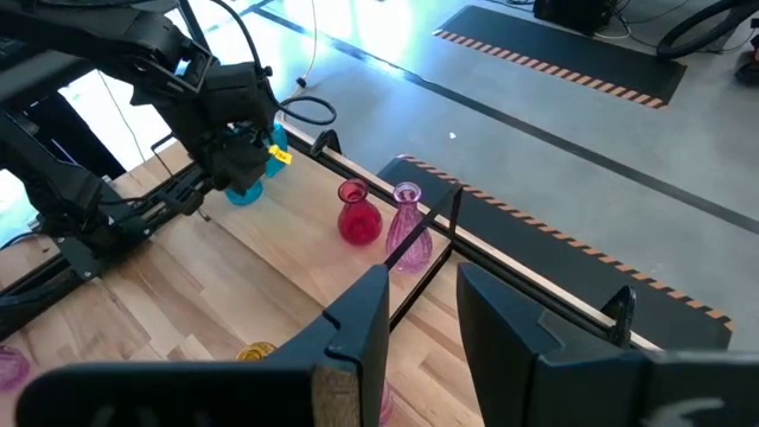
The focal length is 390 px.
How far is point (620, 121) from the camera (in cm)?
202.7
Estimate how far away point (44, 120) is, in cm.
84.6
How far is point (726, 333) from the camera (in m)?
1.334
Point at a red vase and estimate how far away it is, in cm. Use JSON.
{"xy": [359, 220], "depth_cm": 56.4}
